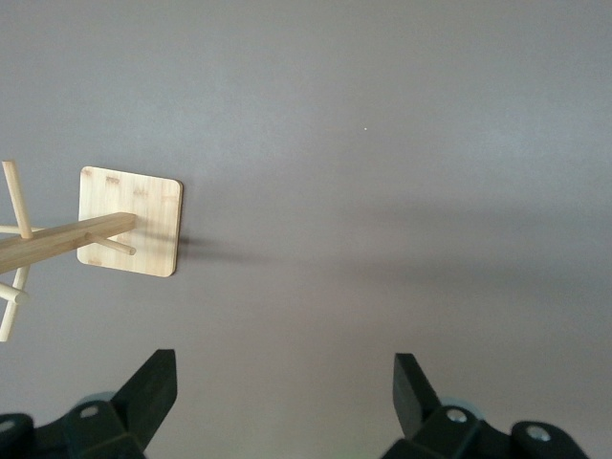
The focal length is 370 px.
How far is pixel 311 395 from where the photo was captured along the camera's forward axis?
648mm

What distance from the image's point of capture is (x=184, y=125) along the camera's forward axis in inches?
22.64

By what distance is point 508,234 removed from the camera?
58.7cm

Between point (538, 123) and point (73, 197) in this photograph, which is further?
point (73, 197)

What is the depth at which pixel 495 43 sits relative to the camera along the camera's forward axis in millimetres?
539

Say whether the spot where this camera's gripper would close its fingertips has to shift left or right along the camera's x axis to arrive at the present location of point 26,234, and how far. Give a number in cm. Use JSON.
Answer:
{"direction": "left", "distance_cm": 28.5}

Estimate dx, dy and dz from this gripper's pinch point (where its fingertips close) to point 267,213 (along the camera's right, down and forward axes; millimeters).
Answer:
(-56, -94, 431)

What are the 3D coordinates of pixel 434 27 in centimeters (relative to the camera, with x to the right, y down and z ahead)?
(18.4, -30.2, 53.8)

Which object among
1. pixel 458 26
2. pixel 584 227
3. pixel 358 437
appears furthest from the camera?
pixel 358 437

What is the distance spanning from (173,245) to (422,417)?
0.550m

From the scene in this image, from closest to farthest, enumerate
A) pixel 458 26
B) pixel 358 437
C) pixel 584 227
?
pixel 458 26, pixel 584 227, pixel 358 437

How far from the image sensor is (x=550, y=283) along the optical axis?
23.54 inches

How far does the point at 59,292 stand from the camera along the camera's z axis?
63.1 cm

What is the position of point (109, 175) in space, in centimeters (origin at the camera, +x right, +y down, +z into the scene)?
(-31.6, -9.2, 58.4)

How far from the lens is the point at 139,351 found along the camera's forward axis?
2.116ft

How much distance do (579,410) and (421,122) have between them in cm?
56.3

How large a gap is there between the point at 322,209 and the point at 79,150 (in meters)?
0.399

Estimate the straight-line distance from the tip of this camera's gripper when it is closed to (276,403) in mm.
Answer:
546

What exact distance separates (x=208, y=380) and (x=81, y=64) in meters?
0.553

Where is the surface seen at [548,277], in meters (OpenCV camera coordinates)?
(0.388, 0.072, 0.596)

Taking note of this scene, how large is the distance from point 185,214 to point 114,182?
121 mm

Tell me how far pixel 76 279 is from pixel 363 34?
24.05 inches

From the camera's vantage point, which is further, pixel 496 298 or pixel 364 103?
pixel 496 298

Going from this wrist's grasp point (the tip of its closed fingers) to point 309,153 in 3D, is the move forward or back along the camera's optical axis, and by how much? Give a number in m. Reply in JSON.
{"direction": "forward", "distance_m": 0.412}

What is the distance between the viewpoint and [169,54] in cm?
55.7

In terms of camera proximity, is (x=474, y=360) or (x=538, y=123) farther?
(x=474, y=360)

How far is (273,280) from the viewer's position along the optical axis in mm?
614
